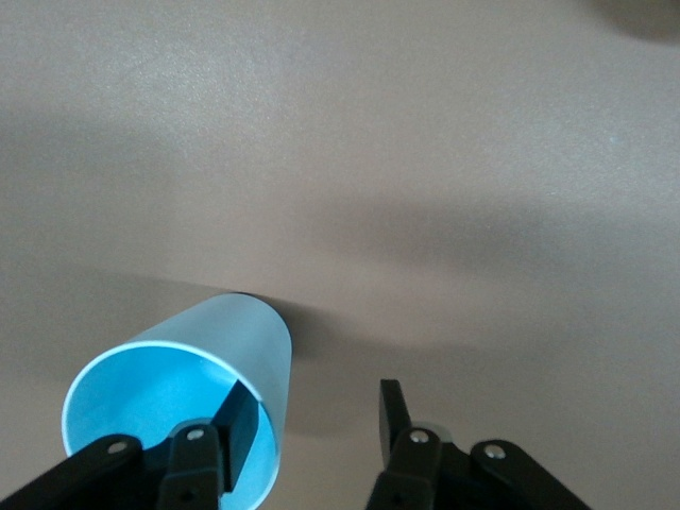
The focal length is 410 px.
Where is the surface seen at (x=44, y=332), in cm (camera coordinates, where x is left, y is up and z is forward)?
(16.4, -4.0, 22.4)

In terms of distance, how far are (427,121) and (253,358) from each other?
0.435 ft

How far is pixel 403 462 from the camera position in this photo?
101 mm

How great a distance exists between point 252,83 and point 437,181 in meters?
0.099

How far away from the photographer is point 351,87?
0.191 metres

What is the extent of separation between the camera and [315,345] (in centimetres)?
22.3

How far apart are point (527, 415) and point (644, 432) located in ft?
0.224

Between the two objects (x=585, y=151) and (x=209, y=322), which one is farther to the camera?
(x=585, y=151)

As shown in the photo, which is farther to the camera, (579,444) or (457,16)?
(579,444)

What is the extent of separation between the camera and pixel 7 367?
0.230m

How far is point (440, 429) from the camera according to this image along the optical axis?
21.5 centimetres

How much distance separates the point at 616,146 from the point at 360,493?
0.771ft

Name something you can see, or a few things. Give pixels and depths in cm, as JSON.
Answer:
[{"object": "counter", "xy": [426, 160], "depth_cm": 19.9}]

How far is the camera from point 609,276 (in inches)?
8.33

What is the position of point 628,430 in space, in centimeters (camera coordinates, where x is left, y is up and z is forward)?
(-16.3, -9.8, 23.3)

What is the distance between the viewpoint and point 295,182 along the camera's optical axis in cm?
20.2

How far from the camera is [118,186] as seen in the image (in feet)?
0.670
